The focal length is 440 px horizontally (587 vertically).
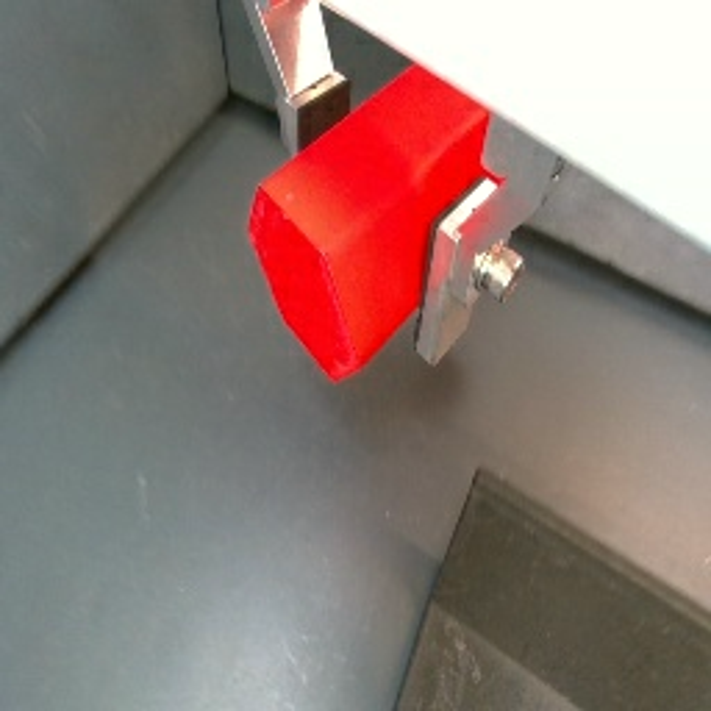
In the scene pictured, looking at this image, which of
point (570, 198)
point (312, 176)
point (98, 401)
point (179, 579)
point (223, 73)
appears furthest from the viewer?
point (223, 73)

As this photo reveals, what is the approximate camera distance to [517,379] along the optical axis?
0.197 m

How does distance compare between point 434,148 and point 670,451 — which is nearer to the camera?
point 434,148

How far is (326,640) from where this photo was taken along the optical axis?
153mm

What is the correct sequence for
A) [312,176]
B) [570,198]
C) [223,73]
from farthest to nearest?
[223,73] > [570,198] > [312,176]

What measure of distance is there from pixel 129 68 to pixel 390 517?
0.223 m

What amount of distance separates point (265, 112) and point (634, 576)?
264 mm

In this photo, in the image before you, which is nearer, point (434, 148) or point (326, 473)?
point (434, 148)

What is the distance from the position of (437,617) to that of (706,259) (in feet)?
0.572

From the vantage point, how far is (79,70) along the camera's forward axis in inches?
8.60

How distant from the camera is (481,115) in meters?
0.132

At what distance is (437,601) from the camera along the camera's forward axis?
0.496 ft

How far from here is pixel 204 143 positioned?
267 mm

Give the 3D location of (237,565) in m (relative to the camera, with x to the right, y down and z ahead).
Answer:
(-0.041, 0.059, 0.164)

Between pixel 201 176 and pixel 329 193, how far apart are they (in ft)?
0.542

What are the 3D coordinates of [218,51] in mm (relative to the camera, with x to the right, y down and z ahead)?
(-81, -144, 269)

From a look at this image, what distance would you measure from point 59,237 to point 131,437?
90mm

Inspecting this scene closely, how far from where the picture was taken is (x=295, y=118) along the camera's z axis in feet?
0.466

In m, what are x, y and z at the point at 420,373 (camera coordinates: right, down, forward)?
(0.034, 0.005, 0.199)

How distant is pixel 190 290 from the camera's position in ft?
0.720

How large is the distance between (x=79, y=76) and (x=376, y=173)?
0.187 meters

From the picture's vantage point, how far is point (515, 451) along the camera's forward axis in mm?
182
